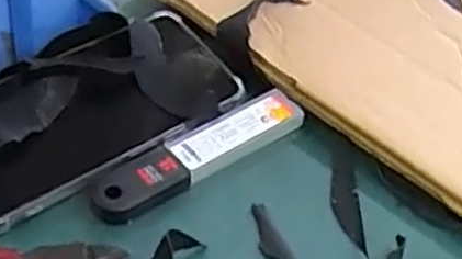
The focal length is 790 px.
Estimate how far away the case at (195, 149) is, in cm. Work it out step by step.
Edge pixels: (93, 211), (295, 103)
Real size: about 12.1 cm
Apparent size = sqrt((295 - 93)^2 + (211 - 103)^2) = 229 px
Distance from the camera = focal length * real size / apparent size = 790 * 12.1 / 229 = 41.7 cm
